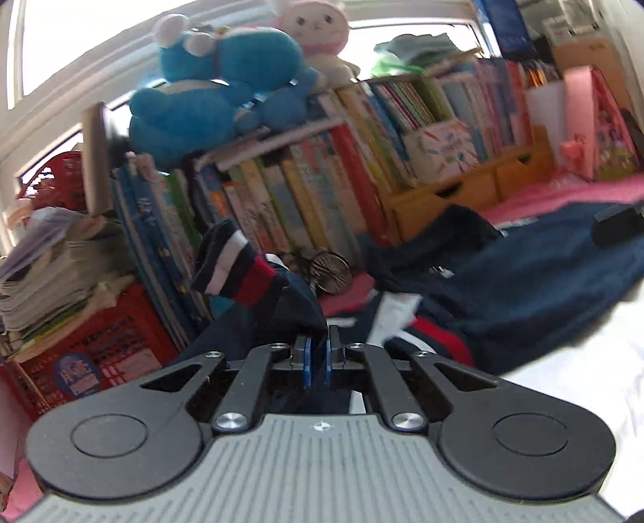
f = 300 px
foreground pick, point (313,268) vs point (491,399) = point (491,399)
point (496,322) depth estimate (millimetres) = 185
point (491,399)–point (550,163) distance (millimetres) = 720
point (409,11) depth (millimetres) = 557
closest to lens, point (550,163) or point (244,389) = point (244,389)
